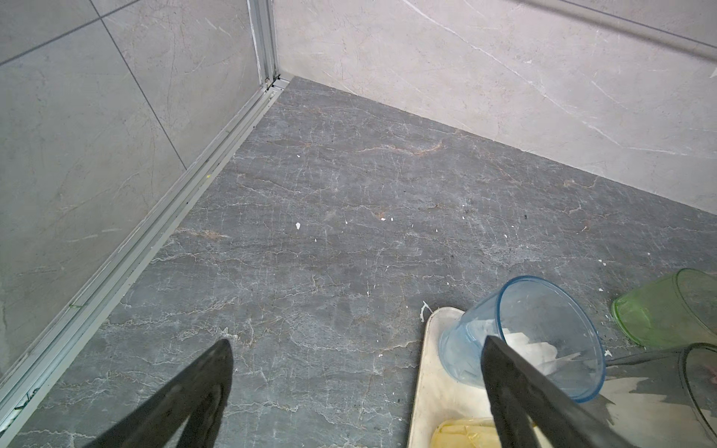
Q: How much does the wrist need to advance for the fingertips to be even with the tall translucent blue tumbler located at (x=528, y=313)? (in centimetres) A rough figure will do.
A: around 11 cm
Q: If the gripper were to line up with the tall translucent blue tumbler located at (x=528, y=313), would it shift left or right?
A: right
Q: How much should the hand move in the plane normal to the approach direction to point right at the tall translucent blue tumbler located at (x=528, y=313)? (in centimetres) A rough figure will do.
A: right by 16 cm and down by 10 cm
